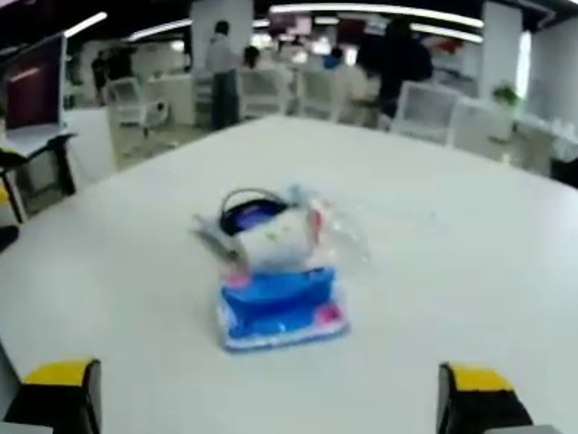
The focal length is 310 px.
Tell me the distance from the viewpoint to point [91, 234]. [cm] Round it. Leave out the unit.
45
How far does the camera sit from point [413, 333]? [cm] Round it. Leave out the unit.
30
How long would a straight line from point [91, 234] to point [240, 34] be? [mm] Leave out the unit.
5643
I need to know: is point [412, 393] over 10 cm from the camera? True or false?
true
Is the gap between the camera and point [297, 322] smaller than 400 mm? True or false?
true
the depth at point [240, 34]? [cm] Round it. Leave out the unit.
493
